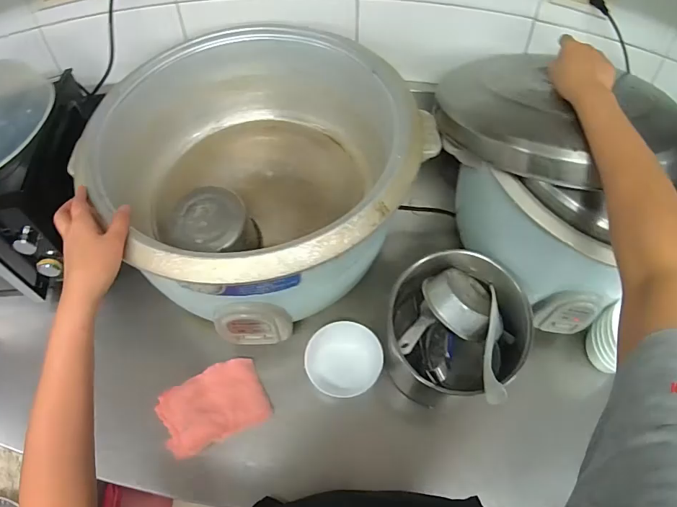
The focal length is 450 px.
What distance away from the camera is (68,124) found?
0.578 metres

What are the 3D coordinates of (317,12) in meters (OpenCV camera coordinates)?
(-0.024, -0.388, 0.639)

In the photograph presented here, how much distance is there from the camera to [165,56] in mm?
578

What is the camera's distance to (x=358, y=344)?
60.3 cm

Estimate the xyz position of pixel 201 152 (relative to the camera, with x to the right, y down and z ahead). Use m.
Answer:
(-0.226, -0.170, 0.702)

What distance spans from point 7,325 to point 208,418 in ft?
1.522

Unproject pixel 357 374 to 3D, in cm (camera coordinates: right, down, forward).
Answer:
(2.9, 16.7, 59.8)

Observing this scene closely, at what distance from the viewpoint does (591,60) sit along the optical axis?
425 mm

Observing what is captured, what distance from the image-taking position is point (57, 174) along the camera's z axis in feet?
1.777

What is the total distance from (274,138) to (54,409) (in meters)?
0.551

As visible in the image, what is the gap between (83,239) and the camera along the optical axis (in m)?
0.384

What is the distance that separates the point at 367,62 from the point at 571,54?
0.915ft

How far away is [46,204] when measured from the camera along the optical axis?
53.0 cm

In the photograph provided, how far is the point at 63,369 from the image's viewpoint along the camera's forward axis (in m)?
0.321

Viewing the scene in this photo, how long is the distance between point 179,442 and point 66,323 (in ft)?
0.982

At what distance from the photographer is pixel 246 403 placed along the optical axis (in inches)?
22.65
